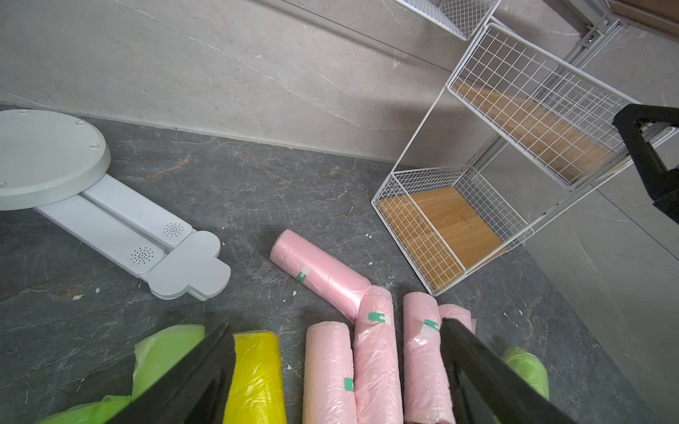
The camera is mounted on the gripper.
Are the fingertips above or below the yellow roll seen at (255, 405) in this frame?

above

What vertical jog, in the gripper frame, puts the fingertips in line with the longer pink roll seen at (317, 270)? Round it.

12cm down

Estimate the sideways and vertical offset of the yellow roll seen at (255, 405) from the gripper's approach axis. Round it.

7cm to the left; 13cm down

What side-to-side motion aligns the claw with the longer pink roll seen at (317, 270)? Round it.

3cm to the left

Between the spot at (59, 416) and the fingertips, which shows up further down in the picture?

the spot at (59, 416)

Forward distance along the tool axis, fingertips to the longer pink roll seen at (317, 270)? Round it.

17cm

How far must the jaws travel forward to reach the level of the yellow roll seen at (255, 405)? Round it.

4cm

